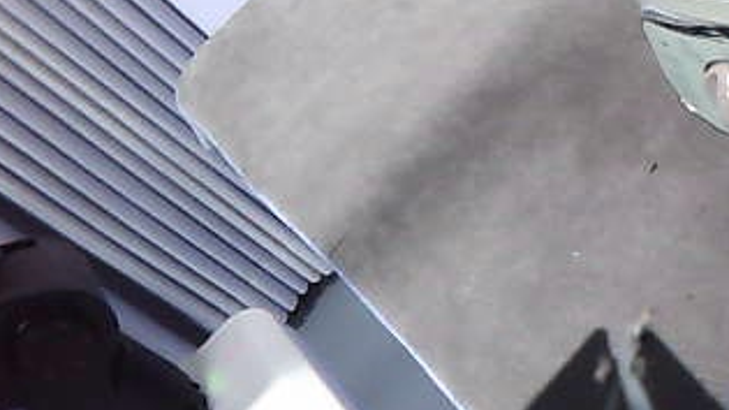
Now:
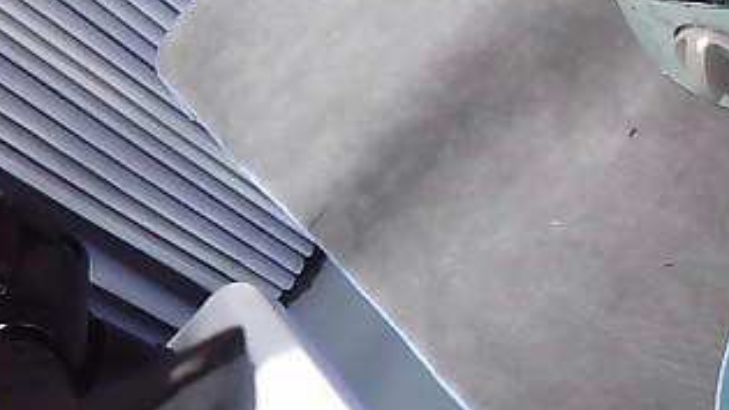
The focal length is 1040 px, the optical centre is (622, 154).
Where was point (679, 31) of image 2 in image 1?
[709, 66]
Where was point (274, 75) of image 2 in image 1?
[294, 106]
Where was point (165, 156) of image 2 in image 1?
[167, 190]
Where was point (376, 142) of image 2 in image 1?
[396, 173]
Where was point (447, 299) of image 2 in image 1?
[466, 327]
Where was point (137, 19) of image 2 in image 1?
[147, 54]
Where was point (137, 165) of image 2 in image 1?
[139, 198]
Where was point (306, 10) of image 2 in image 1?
[328, 45]
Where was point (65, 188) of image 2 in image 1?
[67, 219]
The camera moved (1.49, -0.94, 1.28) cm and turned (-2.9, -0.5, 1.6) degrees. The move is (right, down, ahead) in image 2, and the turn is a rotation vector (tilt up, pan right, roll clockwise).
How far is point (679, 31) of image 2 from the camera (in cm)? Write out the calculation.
In image 1: (709, 66)
Lens distortion: small
With the camera's turn undone = (709, 66) rotated by (2.9, 0.5, -1.6) degrees = (715, 10)
Parallax in x = 715 - 679 = 36 px
Pixels from centre = 715 - 622 = 93 px
Depth = (focal length * move right - pixels from centre * move ahead) / parallax = (1040 * 1.49 - 93 * 1.28) / 36 = (1549.6 - 119.04) / 36 = 1430.56 / 36 = 39.7 cm
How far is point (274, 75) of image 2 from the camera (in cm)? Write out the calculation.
In image 1: (294, 106)
Lens distortion: small
With the camera's turn undone = (294, 106) rotated by (2.9, 0.5, -1.6) degrees = (301, 62)
Parallax in x = 301 - 274 = 27 px
Pixels from centre = 301 - 622 = -321 px
Depth = (focal length * move right - pixels from centre * move ahead) / parallax = (1040 * 1.49 - (-321) * 1.28) / 27 = (1549.6 - (-410.88)) / 27 = 1960.48 / 27 = 72.6 cm
